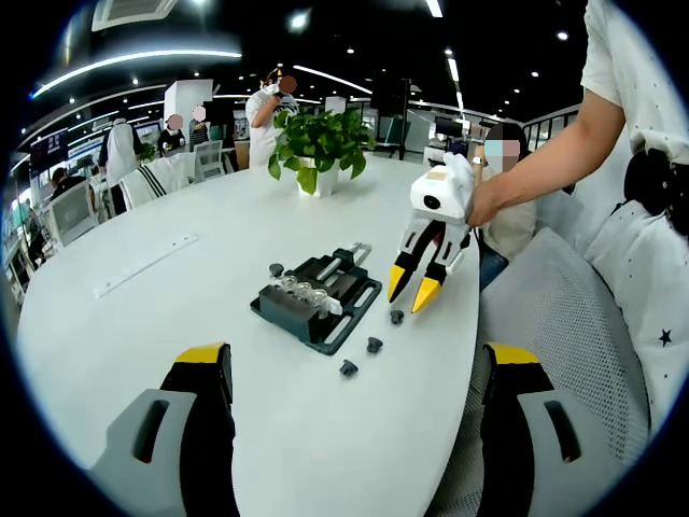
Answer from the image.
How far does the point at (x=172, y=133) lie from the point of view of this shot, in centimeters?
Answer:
250.5 centimeters
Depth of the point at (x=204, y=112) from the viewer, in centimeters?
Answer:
269.3 centimeters
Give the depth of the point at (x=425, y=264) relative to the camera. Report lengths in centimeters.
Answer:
42.2 centimeters
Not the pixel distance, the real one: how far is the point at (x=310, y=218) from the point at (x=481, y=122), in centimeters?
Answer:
584.5 centimeters
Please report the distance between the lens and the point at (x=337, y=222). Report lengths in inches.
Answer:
22.2 inches
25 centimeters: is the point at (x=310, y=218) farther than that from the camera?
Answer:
yes
